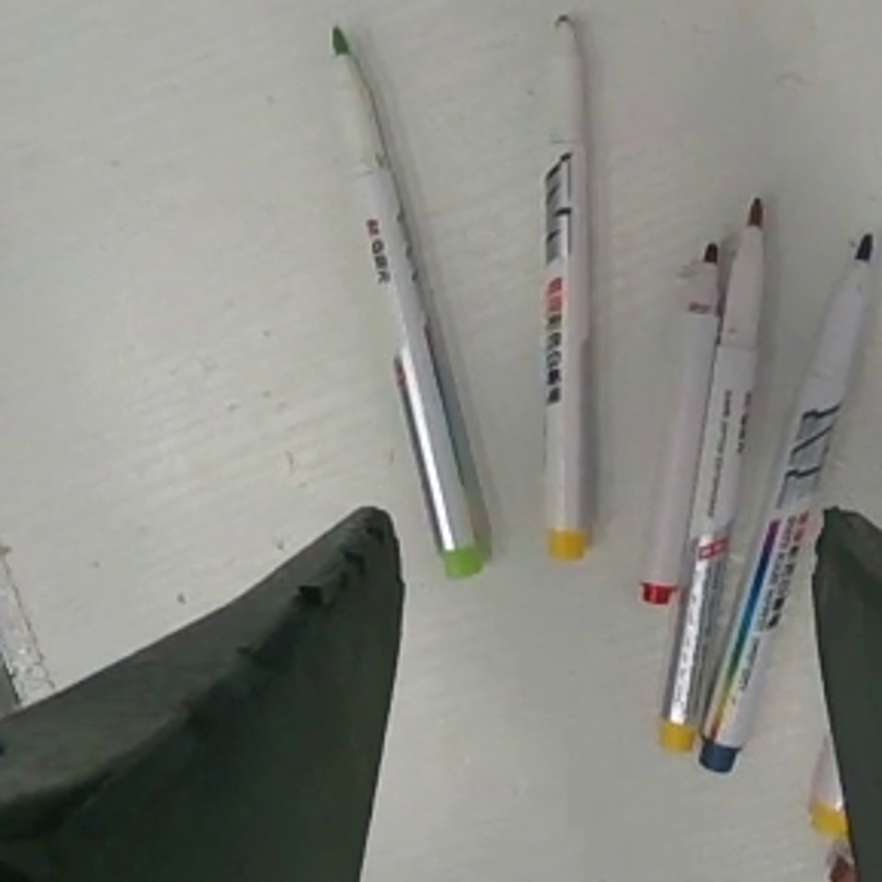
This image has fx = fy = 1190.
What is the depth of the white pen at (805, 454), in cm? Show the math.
Real span ≈ 13.4 cm
Edges: (715, 771), (868, 237)
Span in pixels = √((868 - 715)² + (771 - 237)²) = 555 px
Depth = focal length · real span / span in pixels = 1190 · 13.4 / 555 = 28.7 cm
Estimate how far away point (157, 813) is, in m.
0.070
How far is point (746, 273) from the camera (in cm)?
28.4
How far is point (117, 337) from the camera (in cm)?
29.6
